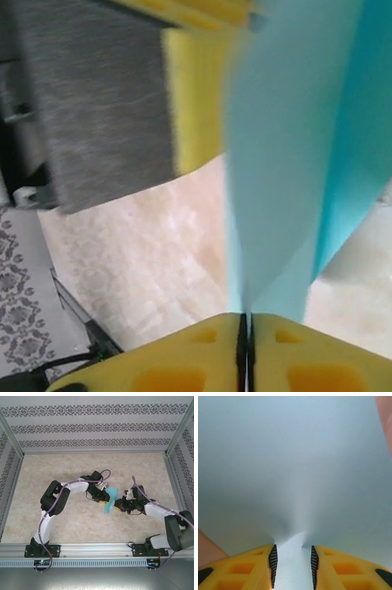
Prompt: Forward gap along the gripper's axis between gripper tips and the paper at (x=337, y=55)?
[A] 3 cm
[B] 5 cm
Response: [B]

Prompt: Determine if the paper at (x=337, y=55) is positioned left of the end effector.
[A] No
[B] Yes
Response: [A]

